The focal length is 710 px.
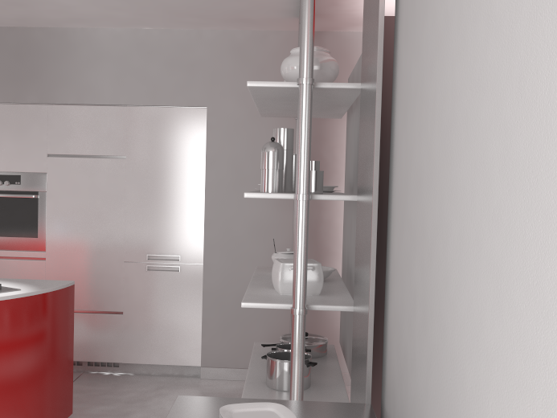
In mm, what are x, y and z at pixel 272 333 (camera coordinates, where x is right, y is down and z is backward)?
(-43, 927, -5315)

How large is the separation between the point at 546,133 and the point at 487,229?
327 mm

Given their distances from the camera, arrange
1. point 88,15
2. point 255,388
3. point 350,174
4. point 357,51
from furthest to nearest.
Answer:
point 357,51
point 88,15
point 350,174
point 255,388

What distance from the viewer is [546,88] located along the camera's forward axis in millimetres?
1052

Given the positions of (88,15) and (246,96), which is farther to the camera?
(246,96)

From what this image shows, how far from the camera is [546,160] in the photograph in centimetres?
104

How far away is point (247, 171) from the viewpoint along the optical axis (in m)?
5.28

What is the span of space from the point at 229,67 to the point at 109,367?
245cm

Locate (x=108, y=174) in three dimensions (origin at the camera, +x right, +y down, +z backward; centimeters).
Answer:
(-127, -26, -530)

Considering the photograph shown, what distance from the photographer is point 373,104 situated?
2.65m

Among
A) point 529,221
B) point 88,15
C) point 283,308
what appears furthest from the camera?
point 88,15

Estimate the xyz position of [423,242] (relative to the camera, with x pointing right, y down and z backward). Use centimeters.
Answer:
(39, 9, -196)

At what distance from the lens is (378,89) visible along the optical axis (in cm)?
257

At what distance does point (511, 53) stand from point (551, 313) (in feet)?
1.52

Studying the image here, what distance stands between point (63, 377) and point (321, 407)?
200 centimetres

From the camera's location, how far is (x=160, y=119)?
5.28 metres

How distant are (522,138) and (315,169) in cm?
225

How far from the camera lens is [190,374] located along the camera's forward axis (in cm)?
539

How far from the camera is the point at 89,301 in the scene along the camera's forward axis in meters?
5.33

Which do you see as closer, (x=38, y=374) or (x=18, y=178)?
(x=38, y=374)

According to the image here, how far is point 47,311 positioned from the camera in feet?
12.5

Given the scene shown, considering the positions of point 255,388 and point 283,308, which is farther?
point 255,388

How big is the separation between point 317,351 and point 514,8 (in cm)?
339
